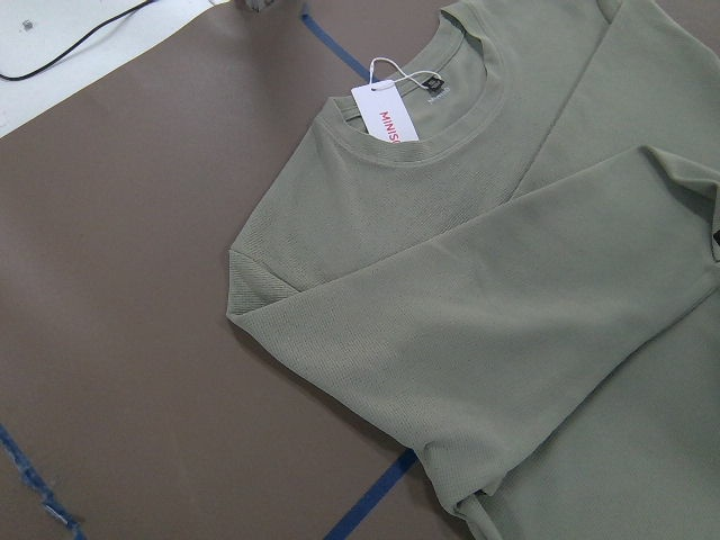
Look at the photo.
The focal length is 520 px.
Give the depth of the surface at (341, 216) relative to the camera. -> about 421 millimeters
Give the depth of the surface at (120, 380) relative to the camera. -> about 360 millimeters
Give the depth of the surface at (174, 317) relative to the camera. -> about 380 millimeters
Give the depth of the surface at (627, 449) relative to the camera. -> about 371 millimeters
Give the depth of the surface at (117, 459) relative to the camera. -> about 341 millimeters
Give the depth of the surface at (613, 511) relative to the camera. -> about 355 millimeters
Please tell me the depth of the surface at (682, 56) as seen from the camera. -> about 514 millimeters
